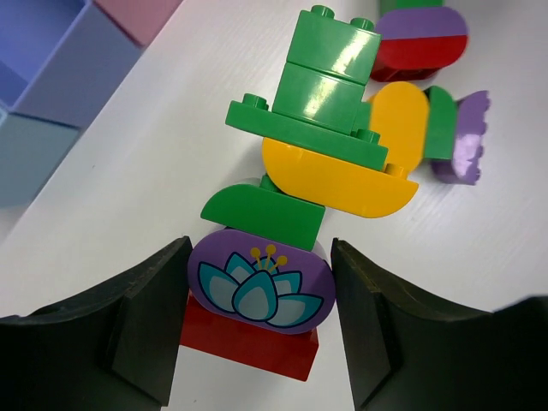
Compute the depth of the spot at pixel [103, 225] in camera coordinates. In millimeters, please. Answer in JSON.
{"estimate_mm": 254}
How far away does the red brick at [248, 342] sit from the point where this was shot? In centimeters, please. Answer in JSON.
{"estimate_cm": 14.6}
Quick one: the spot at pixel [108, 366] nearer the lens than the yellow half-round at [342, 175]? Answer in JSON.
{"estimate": true}
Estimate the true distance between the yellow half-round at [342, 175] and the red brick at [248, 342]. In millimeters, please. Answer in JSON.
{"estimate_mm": 83}
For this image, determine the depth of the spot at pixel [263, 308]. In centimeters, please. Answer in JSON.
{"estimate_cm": 13.9}
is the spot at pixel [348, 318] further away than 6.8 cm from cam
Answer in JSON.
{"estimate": true}
